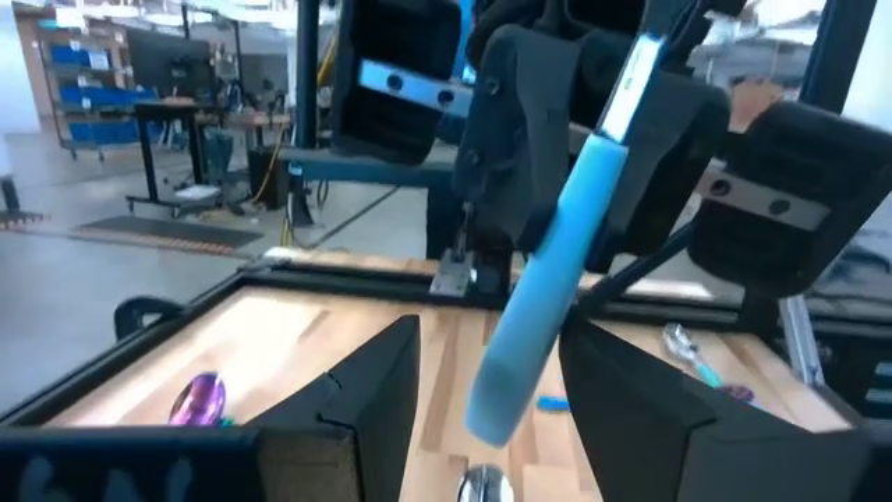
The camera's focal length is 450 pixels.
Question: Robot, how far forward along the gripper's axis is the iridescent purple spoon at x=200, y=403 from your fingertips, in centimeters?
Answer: Roughly 22.2 cm.

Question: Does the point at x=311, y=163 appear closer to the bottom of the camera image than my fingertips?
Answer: No.

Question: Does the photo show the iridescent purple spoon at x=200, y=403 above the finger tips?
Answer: No.

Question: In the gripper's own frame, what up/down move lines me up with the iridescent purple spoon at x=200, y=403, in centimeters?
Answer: 19.6 cm down.

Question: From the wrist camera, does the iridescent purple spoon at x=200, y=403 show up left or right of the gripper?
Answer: Left.

